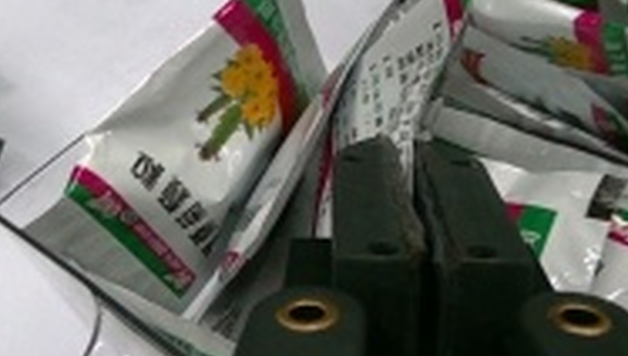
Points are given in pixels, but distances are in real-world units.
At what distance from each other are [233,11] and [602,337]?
11.0 cm

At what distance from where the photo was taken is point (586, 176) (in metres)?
0.140

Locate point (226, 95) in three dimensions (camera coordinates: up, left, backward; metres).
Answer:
(0.018, 0.019, -0.165)

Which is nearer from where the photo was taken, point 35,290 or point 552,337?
point 552,337

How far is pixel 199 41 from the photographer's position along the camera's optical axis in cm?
15.5

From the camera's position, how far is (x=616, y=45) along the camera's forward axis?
17.5 cm

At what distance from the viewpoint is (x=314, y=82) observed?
197 mm

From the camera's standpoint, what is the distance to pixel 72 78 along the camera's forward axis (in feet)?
1.116

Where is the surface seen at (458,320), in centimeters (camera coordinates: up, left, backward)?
(-1.5, -1.6, -7.8)

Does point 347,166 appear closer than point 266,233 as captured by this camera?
Yes

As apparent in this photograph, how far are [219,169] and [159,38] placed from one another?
0.202 m

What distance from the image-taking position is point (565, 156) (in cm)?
14.7

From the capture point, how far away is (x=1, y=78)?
34.7cm

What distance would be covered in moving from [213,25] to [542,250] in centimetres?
8.1

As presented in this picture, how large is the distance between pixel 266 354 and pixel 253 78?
0.106 metres

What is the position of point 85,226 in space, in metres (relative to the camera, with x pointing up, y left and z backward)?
(-0.010, 0.047, -0.152)

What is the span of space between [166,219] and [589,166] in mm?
90

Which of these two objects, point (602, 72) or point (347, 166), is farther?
point (602, 72)

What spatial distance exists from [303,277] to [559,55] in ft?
0.396

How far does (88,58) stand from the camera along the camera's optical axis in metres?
0.349

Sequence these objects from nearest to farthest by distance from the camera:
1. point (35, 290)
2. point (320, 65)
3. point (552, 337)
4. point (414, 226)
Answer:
point (552, 337), point (414, 226), point (320, 65), point (35, 290)

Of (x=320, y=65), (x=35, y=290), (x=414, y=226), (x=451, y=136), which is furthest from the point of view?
(x=35, y=290)

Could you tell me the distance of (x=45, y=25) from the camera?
0.373 m
